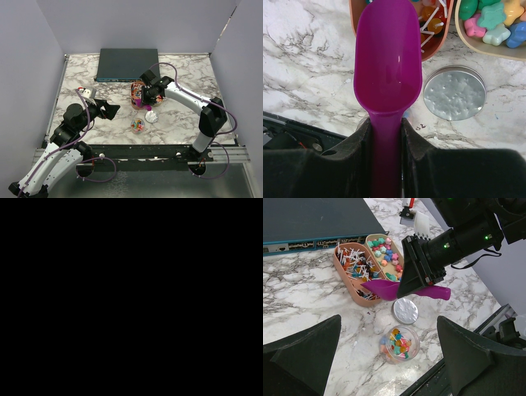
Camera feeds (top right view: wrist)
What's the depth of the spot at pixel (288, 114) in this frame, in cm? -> About 39.9 centimetres
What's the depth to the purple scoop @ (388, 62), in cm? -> About 15.3 centimetres
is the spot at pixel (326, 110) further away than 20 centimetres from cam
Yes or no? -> Yes
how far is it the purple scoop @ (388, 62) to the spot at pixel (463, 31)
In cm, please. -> About 8.3 centimetres
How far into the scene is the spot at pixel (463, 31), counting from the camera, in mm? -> About 162 millimetres
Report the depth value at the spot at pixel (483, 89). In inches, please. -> About 8.0 inches
